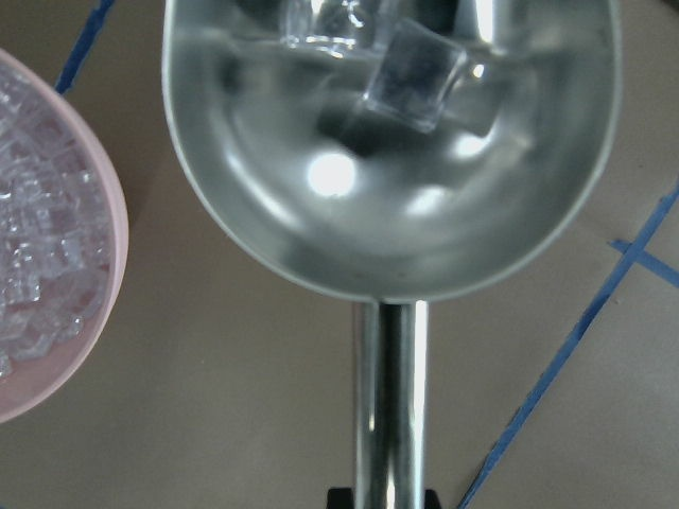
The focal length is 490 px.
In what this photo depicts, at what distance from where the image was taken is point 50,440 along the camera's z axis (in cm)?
35.1

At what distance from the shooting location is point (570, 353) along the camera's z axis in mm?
372

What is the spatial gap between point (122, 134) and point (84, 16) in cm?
7.3

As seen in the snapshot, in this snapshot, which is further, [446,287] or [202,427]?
[202,427]

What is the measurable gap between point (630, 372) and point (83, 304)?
389 mm

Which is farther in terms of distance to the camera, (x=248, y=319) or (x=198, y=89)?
(x=248, y=319)

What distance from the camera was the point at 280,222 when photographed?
0.132 meters

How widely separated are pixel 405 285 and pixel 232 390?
0.896ft

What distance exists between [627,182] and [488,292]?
12.5 cm

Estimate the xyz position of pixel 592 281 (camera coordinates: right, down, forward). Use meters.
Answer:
(0.186, 0.021, 0.362)

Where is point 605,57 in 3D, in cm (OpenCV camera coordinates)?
(7.0, -5.2, 12.9)

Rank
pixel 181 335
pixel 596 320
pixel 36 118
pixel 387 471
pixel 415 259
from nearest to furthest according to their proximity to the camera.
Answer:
1. pixel 387 471
2. pixel 415 259
3. pixel 36 118
4. pixel 181 335
5. pixel 596 320

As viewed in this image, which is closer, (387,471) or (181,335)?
(387,471)

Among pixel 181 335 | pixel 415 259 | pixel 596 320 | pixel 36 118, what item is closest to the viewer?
pixel 415 259

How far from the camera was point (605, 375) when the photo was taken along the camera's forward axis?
37.9 centimetres

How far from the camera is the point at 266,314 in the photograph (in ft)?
1.136

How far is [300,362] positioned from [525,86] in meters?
0.263

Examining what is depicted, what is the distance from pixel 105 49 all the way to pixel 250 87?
0.222 metres

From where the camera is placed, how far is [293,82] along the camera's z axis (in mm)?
141

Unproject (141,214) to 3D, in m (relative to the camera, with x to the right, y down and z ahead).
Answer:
(-0.132, -0.025, 0.325)

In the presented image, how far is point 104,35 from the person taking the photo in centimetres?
30.3

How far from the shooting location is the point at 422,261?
130mm

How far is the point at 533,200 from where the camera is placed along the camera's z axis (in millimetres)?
135
